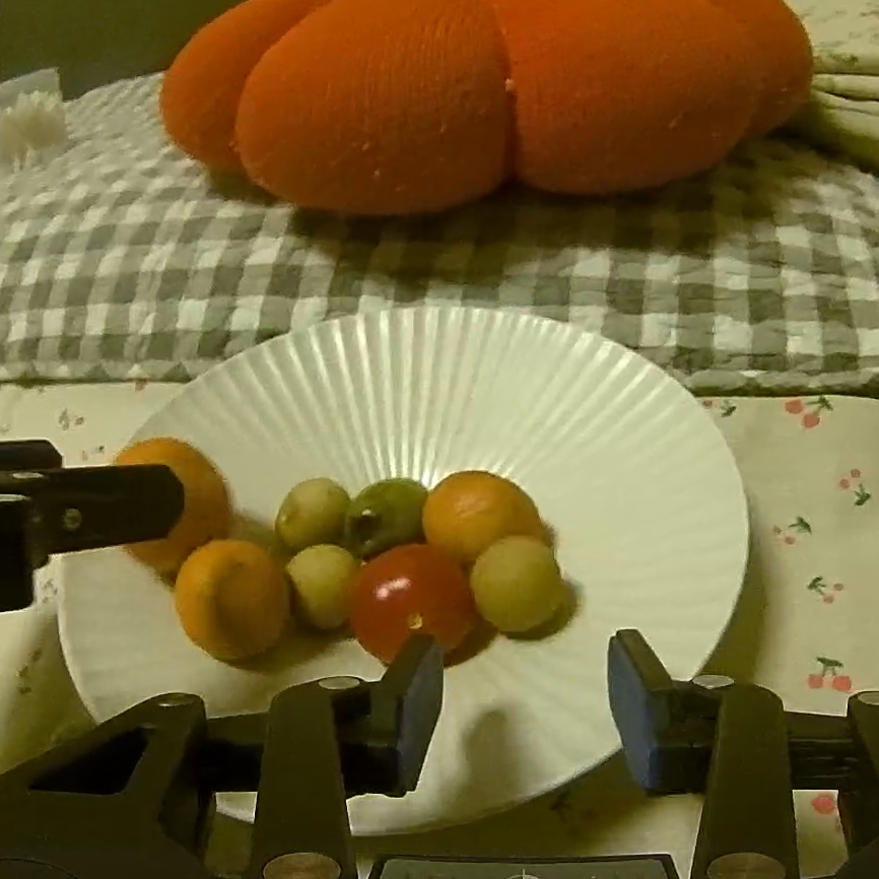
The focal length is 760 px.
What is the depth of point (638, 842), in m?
0.177
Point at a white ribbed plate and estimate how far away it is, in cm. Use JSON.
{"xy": [628, 469], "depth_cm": 24.4}
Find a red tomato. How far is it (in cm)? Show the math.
Pixel: (414, 589)
Edges: (350, 611), (471, 593)
Apparent size = √((471 - 350)² + (611 - 593)²) = 122 px
Physical size ≈ 3.5 cm
Depth = focal length × physical size / apparent size = 760 × 3.5 / 122 = 21.8 cm
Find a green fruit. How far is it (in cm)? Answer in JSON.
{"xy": [313, 511], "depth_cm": 23.5}
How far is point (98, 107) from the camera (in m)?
0.627
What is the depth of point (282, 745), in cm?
7.9
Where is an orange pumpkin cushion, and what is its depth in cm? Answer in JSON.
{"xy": [566, 66], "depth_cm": 27.3}
